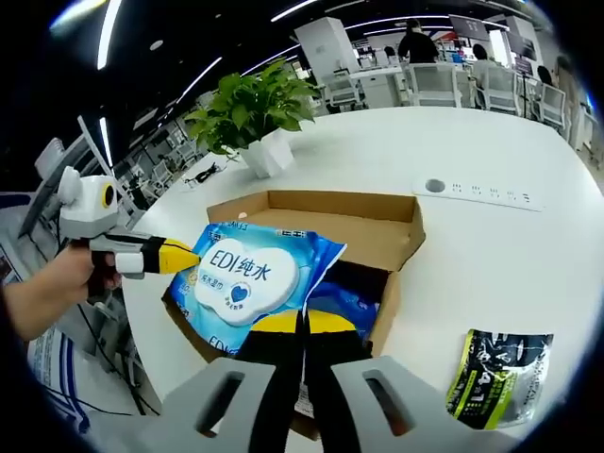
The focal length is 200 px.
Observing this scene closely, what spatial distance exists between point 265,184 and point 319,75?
539.8cm

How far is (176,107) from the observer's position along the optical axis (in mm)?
4682

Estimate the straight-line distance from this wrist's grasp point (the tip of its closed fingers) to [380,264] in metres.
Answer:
0.070

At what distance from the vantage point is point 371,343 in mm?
119

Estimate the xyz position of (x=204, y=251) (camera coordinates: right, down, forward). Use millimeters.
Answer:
(-109, 32, 199)

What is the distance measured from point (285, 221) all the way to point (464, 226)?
0.294 metres

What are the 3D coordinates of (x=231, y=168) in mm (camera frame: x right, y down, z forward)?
(-328, -250, 848)

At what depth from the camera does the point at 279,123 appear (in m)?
0.479

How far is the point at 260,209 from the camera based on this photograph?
415 millimetres

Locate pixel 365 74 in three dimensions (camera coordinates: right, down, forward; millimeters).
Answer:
(953, -2271, 2295)

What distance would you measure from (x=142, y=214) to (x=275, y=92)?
1948 millimetres

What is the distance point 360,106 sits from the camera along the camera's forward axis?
268.6 cm

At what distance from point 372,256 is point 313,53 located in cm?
580.2

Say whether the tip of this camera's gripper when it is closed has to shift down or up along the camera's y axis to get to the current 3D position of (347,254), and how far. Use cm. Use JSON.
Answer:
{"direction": "up", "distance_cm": 2.4}

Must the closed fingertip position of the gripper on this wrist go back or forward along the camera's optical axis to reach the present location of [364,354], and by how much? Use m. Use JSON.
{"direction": "back", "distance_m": 0.065}

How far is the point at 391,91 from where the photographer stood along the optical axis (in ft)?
7.288

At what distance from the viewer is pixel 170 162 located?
177.78 inches

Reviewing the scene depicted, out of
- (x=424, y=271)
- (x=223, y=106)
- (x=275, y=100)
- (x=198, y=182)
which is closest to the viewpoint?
(x=424, y=271)

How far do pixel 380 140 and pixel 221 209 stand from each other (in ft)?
1.539

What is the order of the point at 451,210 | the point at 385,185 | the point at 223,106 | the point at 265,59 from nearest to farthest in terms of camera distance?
1. the point at 451,210
2. the point at 385,185
3. the point at 223,106
4. the point at 265,59

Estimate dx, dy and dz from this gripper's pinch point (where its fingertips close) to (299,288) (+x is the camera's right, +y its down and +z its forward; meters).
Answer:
(-0.014, -0.010, 0.005)

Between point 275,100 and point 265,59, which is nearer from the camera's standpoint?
point 275,100

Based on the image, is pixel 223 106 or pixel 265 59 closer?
pixel 223 106

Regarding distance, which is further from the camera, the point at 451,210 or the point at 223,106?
the point at 223,106

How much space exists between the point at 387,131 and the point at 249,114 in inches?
16.46

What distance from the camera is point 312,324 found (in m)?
0.090

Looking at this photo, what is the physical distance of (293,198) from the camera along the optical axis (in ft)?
1.280
